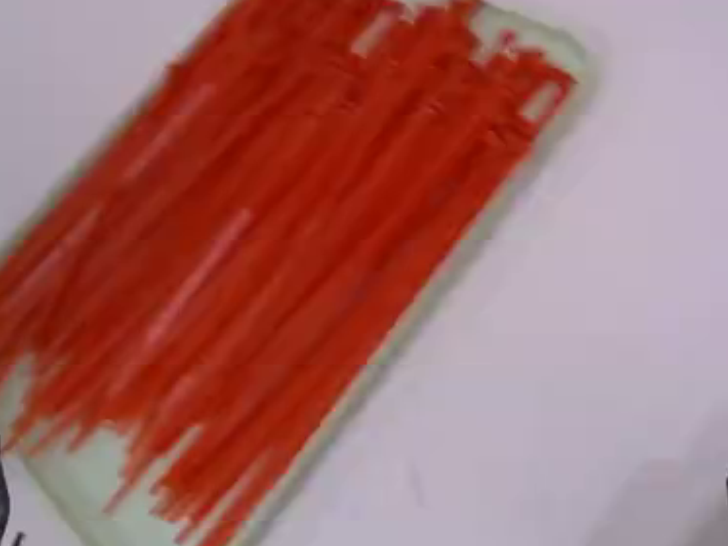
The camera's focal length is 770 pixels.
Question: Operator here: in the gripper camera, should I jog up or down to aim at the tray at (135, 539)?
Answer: Down.

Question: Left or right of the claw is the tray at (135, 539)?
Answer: Left.

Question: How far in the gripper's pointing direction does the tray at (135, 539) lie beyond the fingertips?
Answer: 19.4 cm.

